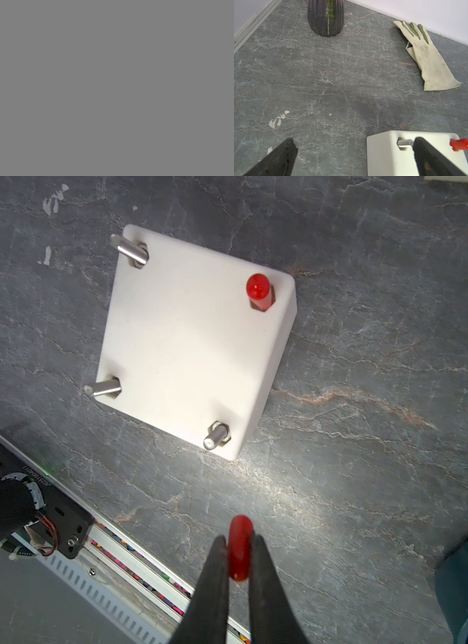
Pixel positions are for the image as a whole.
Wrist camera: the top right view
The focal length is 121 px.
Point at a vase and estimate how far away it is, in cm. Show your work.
Position in the image: (325, 7)
Edges: (307, 3), (343, 3)
Span in pixels = 343 - 307 = 36 px
Real span: about 8.8 cm
Depth = focal length * real span / span in pixels = 121 * 8.8 / 36 = 29.6 cm
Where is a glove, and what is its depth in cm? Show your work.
Position in the image: (430, 61)
Edges: (398, 20), (444, 89)
Span in pixels = sqrt((444 - 398)^2 + (89 - 20)^2) = 83 px
Real span: about 25.0 cm
Depth = focal length * real span / span in pixels = 121 * 25.0 / 83 = 36.4 cm
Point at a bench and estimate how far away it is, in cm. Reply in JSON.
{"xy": [327, 85], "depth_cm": 28.7}
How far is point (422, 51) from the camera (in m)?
0.392
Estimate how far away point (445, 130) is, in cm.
29.7
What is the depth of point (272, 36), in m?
0.318
